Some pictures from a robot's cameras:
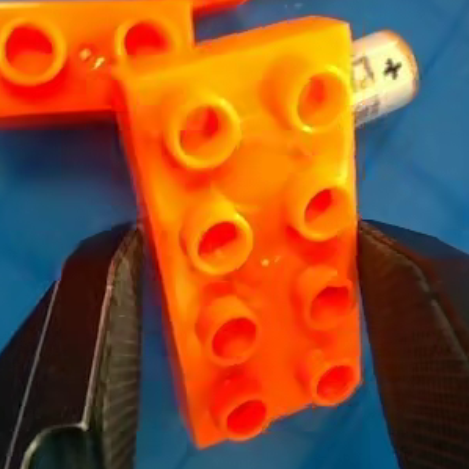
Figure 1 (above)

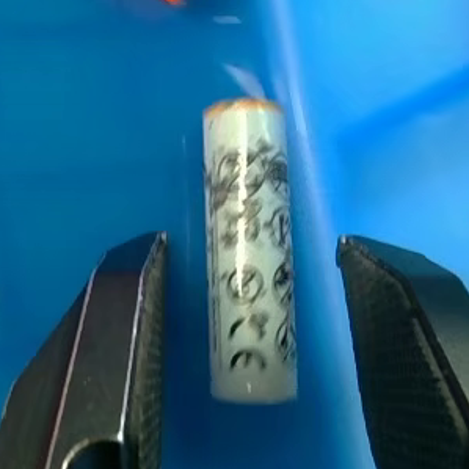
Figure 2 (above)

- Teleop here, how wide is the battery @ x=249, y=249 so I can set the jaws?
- About 0.5 inches.
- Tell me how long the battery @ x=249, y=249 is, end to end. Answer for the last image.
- About 1.8 inches.
